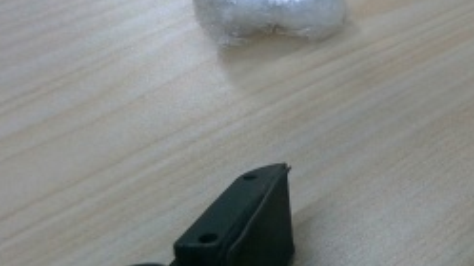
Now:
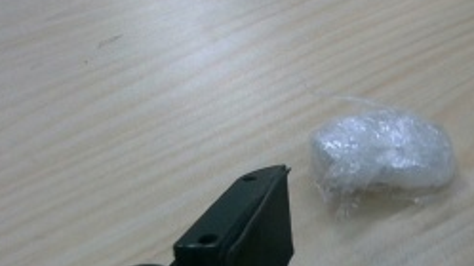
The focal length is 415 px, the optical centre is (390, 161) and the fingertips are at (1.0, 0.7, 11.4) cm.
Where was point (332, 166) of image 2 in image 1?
out of view
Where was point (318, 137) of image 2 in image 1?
out of view
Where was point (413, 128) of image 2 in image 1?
out of view
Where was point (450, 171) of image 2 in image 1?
[337, 10]
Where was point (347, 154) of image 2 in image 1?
out of view
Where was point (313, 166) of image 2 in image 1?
out of view
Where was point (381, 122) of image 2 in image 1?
out of view
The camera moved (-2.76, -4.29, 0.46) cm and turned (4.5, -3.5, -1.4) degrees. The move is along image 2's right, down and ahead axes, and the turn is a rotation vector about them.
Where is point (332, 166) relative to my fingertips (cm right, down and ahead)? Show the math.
Same point in image 1: out of view, so can't triangulate
Depth: about 12.7 cm
Right of the camera = (x - centre x) * depth / focal length = (332 - 390) * 12.7 / 415 = -1.8 cm
Down from the camera = (y - centre y) * depth / focal length = (166 - 161) * 12.7 / 415 = 0.2 cm
Offset = (right, down, depth) - fingertips = (-1.8, 0.2, 12.7) - (1.0, 0.7, 11.4) = (-2.8, -0.5, 1.3) cm
Between the fingers? maybe
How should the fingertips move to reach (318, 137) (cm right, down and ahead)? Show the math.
Same point in image 1: out of view, so can't triangulate
Depth: about 12.9 cm
Right of the camera = (x - centre x) * depth / focal length = (318 - 390) * 12.9 / 415 = -2.2 cm
Down from the camera = (y - centre y) * depth / focal length = (137 - 161) * 12.9 / 415 = -0.7 cm
Offset = (right, down, depth) - fingertips = (-2.2, -0.7, 12.9) - (1.0, 0.7, 11.4) = (-3.2, -1.4, 1.5) cm
Between the fingers? no
